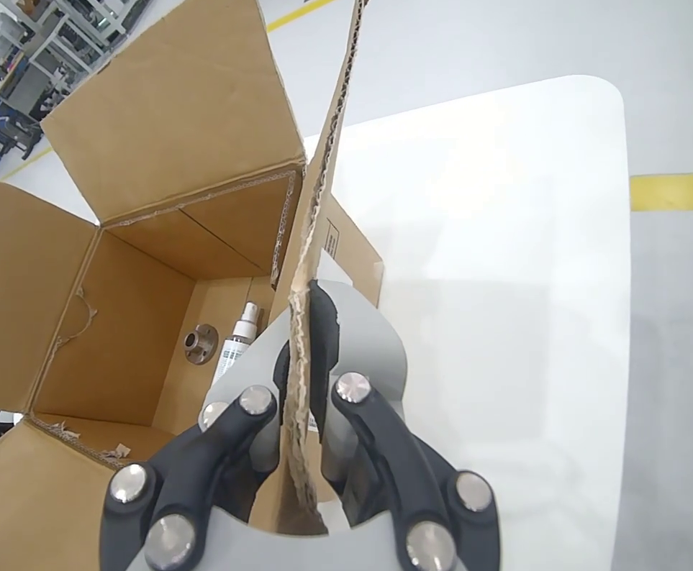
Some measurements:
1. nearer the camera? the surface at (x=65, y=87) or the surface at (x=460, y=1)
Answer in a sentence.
Weighing the surface at (x=65, y=87) against the surface at (x=460, y=1) for camera distance, the nearer is the surface at (x=460, y=1).
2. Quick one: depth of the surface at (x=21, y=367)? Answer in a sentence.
The distance between the camera and the surface at (x=21, y=367) comes out to 11.5 inches.
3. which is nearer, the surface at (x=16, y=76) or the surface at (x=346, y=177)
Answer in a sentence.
Of the surface at (x=16, y=76) and the surface at (x=346, y=177), nearest the camera position is the surface at (x=346, y=177).
